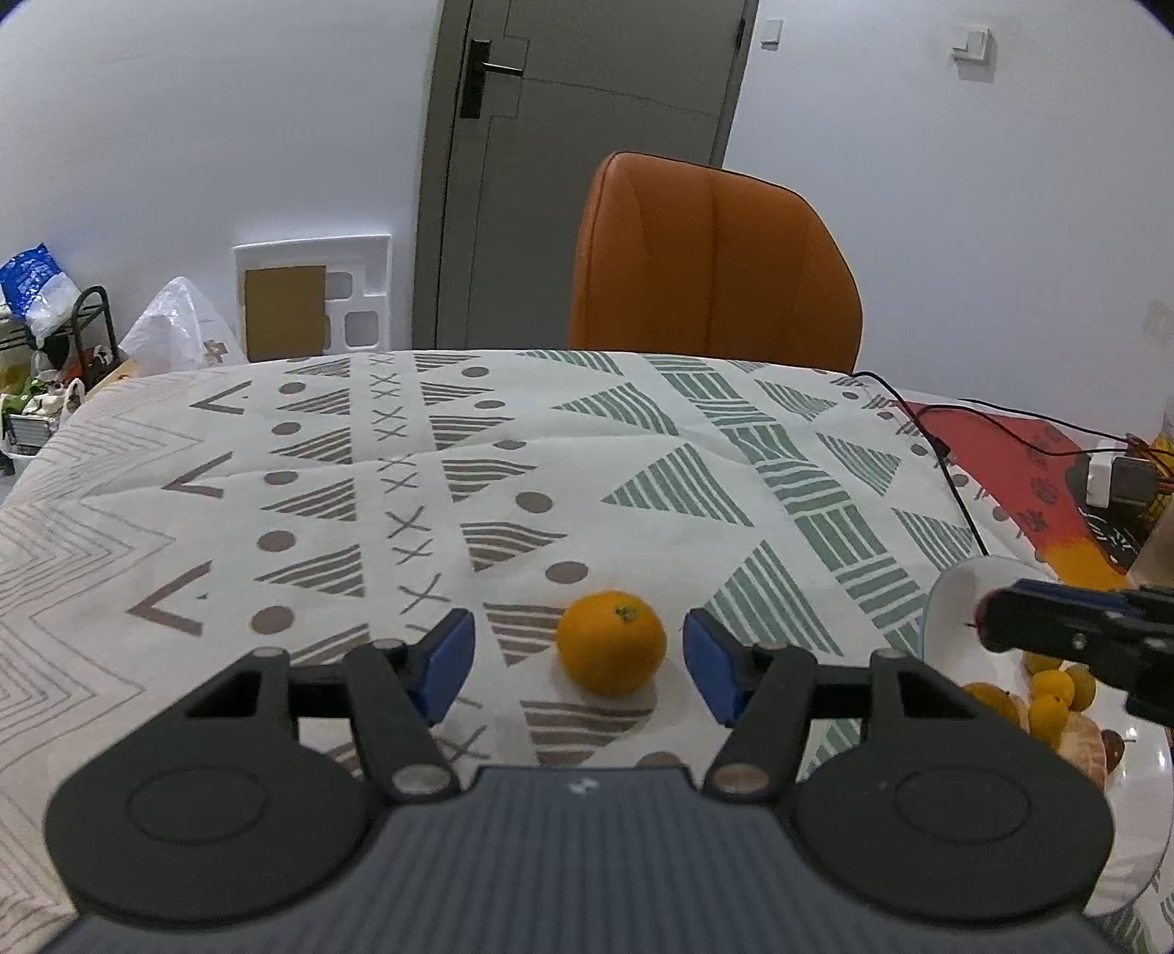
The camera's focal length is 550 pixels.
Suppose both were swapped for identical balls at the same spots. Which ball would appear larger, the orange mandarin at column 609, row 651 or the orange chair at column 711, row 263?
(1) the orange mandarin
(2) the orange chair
1
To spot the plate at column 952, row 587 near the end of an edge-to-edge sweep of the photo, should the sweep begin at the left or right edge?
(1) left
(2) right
1
